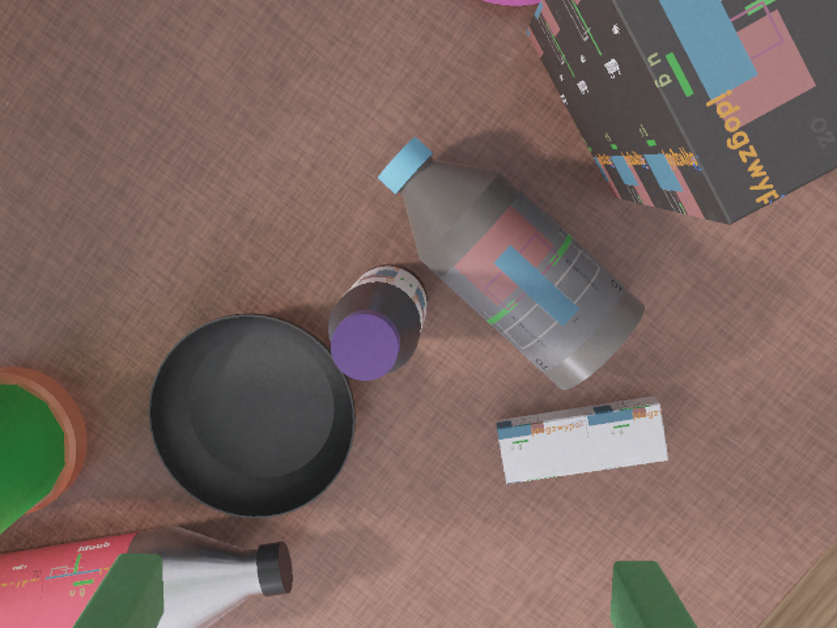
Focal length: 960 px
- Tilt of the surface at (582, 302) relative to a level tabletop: 20 deg
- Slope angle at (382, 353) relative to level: 0 deg
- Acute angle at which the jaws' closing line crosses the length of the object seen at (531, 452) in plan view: 11 deg
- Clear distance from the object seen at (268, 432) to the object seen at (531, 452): 8.1 cm
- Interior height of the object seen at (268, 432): 2.7 cm
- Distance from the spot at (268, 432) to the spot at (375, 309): 16.7 cm
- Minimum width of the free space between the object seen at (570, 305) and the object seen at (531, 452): 2.3 cm
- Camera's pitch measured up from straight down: 9 deg
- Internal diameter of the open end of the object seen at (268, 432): 11.8 cm
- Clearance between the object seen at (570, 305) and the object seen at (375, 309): 1.1 cm
